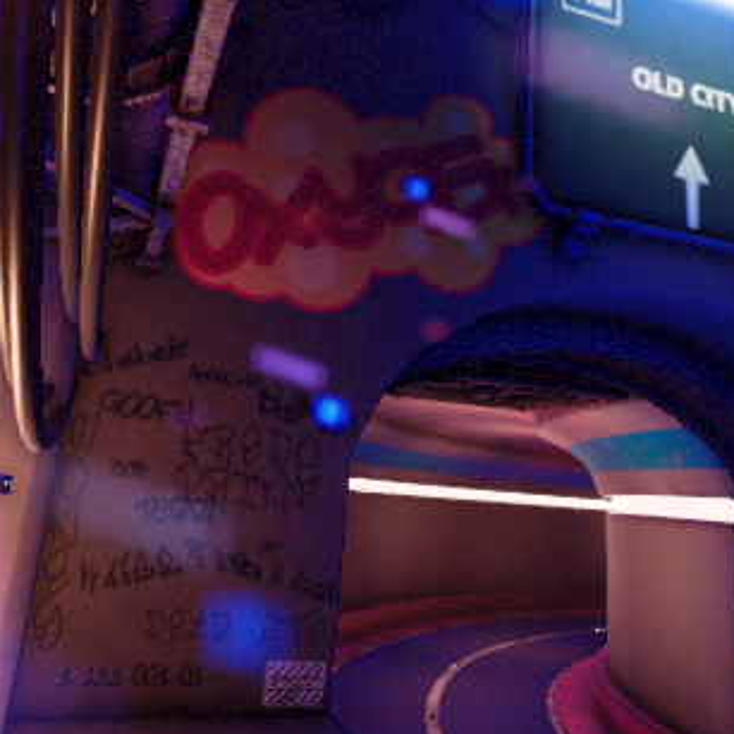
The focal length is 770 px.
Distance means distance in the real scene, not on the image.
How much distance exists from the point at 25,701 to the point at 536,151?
11822 millimetres

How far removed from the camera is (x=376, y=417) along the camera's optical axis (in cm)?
3891

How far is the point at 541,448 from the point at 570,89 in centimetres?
4427

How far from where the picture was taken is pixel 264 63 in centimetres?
1297

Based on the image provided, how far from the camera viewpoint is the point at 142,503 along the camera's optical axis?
11.6m

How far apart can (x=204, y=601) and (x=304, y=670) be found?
1867 millimetres

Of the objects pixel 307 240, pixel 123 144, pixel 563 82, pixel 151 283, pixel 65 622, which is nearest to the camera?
pixel 123 144

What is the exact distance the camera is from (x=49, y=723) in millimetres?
10873

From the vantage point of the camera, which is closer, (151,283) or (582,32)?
(151,283)

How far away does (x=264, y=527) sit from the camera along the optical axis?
1211 cm

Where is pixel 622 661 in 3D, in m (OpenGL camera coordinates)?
(9.64, -10.83, -29.93)

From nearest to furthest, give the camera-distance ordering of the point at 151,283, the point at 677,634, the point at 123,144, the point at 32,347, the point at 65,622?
the point at 32,347
the point at 123,144
the point at 65,622
the point at 151,283
the point at 677,634

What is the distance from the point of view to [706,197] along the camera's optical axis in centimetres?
1506

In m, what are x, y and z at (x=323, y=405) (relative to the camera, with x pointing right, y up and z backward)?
(-0.69, -0.56, -12.63)

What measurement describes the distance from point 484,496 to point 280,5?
48.6 metres

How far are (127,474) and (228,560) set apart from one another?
1974 millimetres

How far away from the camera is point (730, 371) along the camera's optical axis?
737 inches

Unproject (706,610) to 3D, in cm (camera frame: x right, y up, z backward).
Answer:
(1023, -718, -2375)

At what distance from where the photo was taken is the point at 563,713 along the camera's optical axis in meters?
31.3

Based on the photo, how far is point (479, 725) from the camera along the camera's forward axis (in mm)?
29346

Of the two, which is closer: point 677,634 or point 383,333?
point 383,333

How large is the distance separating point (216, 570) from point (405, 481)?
38574 millimetres

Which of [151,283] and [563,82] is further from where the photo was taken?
[563,82]
